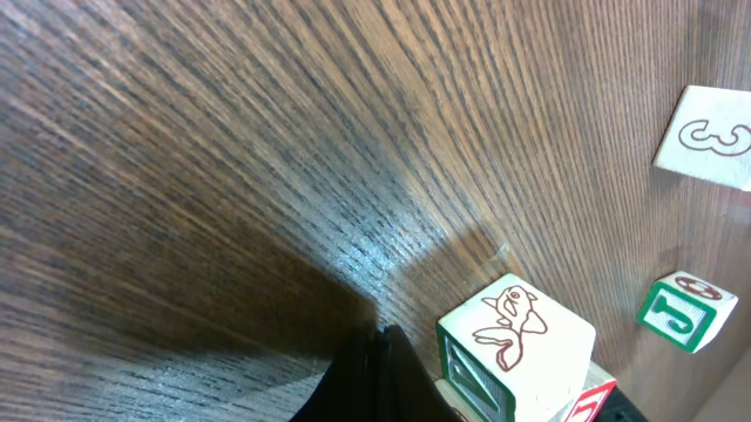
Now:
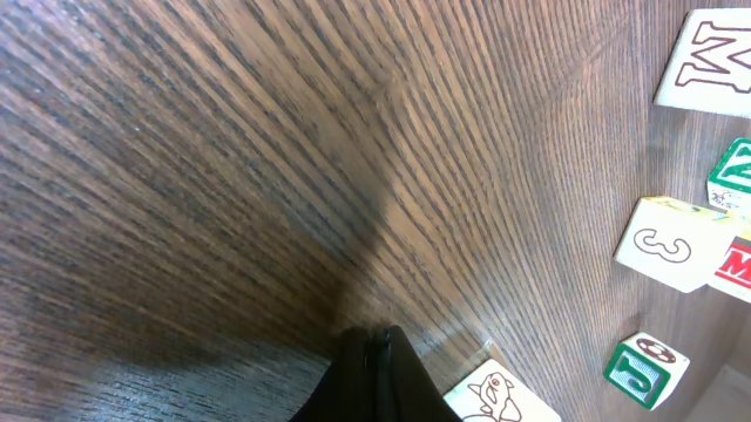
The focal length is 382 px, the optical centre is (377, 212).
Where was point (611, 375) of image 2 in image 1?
[646, 318]
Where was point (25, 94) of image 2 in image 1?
out of view
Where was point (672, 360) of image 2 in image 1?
[718, 297]
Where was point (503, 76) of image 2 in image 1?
out of view
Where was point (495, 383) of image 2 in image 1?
[515, 296]
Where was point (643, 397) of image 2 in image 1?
[684, 340]
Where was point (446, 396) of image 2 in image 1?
[455, 311]
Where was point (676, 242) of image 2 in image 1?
[735, 129]
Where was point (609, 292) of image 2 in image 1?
[646, 211]
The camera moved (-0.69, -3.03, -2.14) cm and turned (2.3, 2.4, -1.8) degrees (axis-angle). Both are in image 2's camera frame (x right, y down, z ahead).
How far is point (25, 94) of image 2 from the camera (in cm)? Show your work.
Match in image 1: out of view, so can't triangulate
Depth by eye ≈ 4.5 cm
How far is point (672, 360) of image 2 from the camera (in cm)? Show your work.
Match in image 1: (718, 297)
Lens distortion: small
Without the rotation = (718, 297) rotated by (-2.3, -2.4, 1.8) degrees = (691, 320)
Disparity in y = 320 − 360 = -40 px
Pixels from centre = 320 − 212 = 108 px
Depth = (focal length × move down − pixels from centre × move ahead) / disparity = (382 × (-3.03) − 108 × (-2.14)) / (-40) = (-1157.46 − (-231.12)) / (-40) = -926.34 / (-40) = 23.2 cm
